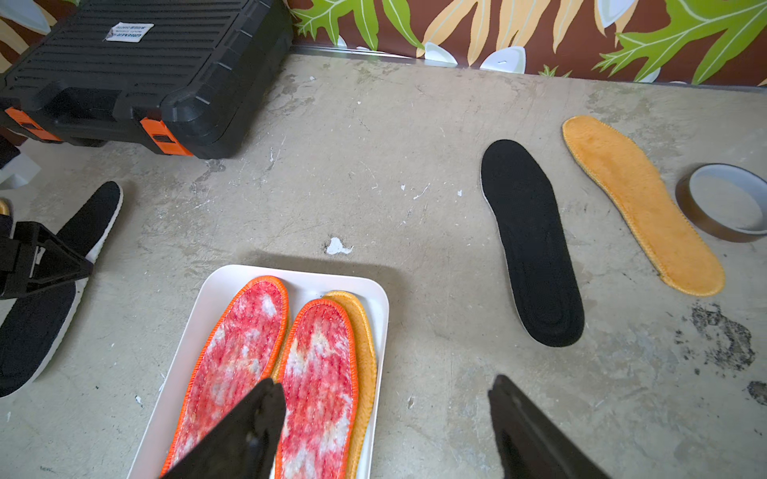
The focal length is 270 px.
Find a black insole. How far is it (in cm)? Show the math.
Position in the image: (517, 190)
Opposite edges: (503, 139), (562, 346)
Apparent size = √((562 - 503)² + (346 - 139)²) = 215 px
Actual size ≈ 23.8 cm
Distance from the camera = focal length · actual size / apparent size = 270 · 23.8 / 215 = 29.9 cm
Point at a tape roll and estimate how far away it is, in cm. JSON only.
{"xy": [685, 198], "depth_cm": 30.1}
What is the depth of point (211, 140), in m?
0.329
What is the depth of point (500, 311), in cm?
27.5
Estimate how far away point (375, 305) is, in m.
0.282
